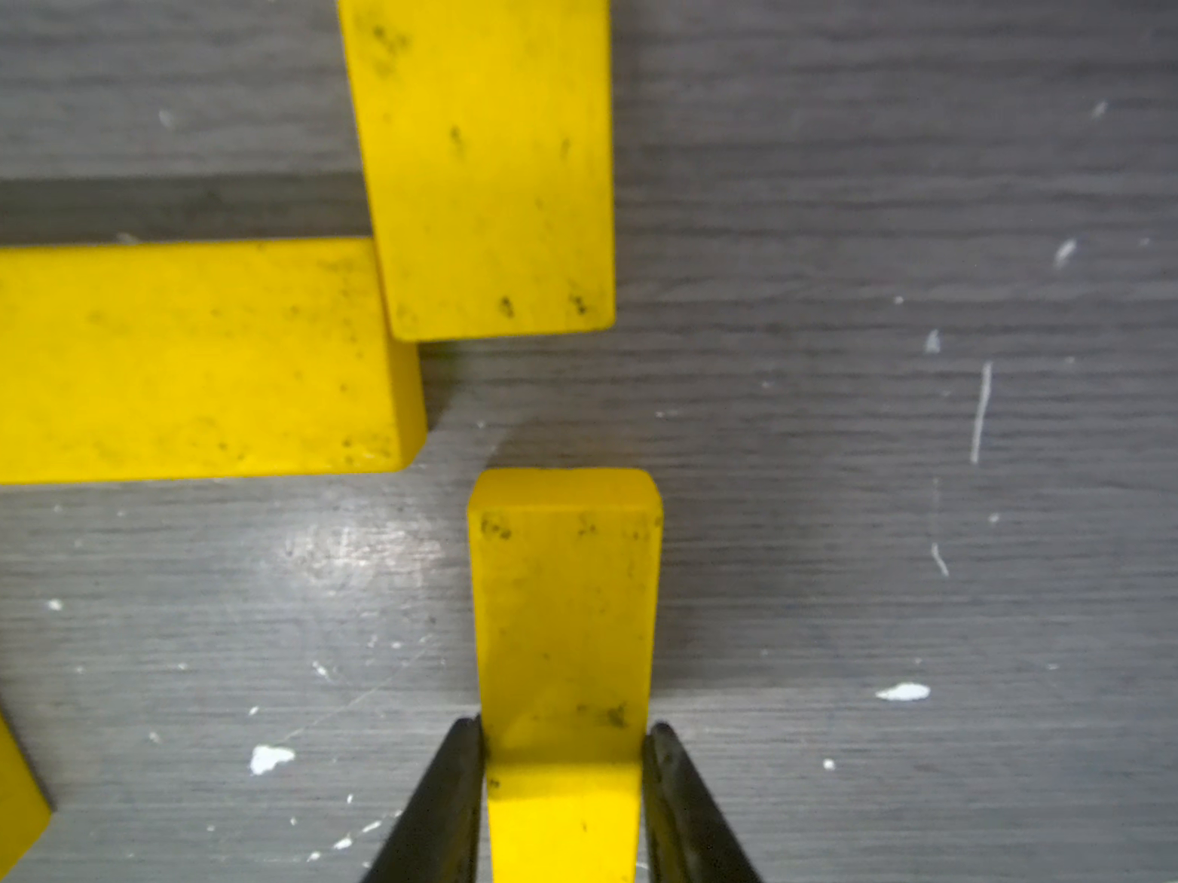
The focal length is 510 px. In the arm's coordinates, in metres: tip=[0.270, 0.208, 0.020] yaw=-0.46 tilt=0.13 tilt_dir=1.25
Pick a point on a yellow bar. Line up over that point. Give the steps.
Yellow bar: pixel (563, 529)
Where the gripper would land: (590, 743)
Offset right in the image: about -0.005 m
Offset up in the image: about 0.046 m
Image right, in the arm's axes = (cos(yaw), sin(yaw)) = (cos(-0.46), sin(-0.46)) = (0.896, -0.444)
Image up, in the arm's axes = (-sin(yaw), cos(yaw)) = (0.444, 0.896)
Move = offset right * image right + offset up * image up = -0.005 * (0.896, -0.444) + 0.046 * (0.444, 0.896) = (0.016, 0.043) m
Goal = tip + move = (0.270, 0.208) + (0.016, 0.043) = (0.286, 0.251) m
Length of the move = sqrt(0.016^2 + 0.043^2) = 0.046 m
Lined up before the move (within 0.02 m)? 0.046 >= 0.02, so no
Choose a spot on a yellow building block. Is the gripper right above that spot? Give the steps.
Yellow building block: pixel (482, 83)
Where the gripper would land: (590, 743)
Offset right in the image: about -0.012 m
Offset up in the image: about 0.097 m
Image right, in the arm's axes = (cos(yaw), sin(yaw)) = (cos(-0.46), sin(-0.46)) = (0.896, -0.444)
Image up, in the arm's axes = (-sin(yaw), cos(yaw)) = (0.444, 0.896)
Move = offset right * image right + offset up * image up = -0.012 * (0.896, -0.444) + 0.097 * (0.444, 0.896) = (0.032, 0.092) m
Goal = tip + move = (0.270, 0.208) + (0.032, 0.092) = (0.302, 0.300) m
Length of the move = sqrt(0.032^2 + 0.092^2) = 0.097 m
Lined up (within 0.02 m)? 0.097 >= 0.02, so no
